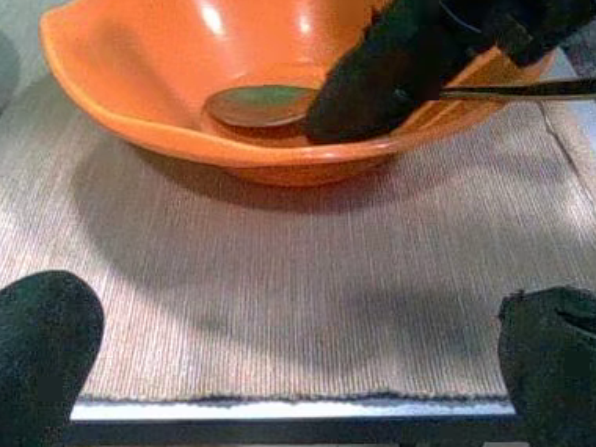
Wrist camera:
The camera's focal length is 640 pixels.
How far does the camera sit from the point at [251, 327] in m? Just the number.

0.195

Assess if the point at [416, 80] is at a larger distance from the camera than the point at [80, 350].

yes

Depth estimate for the beige woven mat @ [254, 283], please. I need it in m. Just the number.

0.207

In the actual world, the point at [416, 80] is how far from the point at [342, 2] in m? Just the number.

0.118

Which one is more distant from the lens: the point at [342, 2] or the point at [419, 96]?

point at [342, 2]

From this vantage point, how far off is the point at [474, 372] in m? Just the number.

0.183

At what distance from the camera does the point at [416, 352] appear in m? Just the number.

0.188

